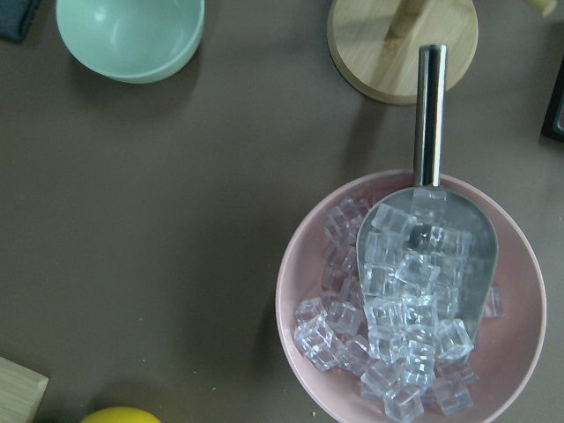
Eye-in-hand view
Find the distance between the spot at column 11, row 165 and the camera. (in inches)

Looks like 16.4 inches.

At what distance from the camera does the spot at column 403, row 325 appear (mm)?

It's roughly 310 millimetres from the lens.

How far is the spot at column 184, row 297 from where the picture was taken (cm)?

40.1 centimetres, roughly.

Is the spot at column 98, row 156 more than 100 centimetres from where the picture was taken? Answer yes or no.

No.

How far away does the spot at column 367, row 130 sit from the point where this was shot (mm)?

413 millimetres from the camera.

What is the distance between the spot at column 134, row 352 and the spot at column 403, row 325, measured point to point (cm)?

Best guess: 25.7 centimetres.

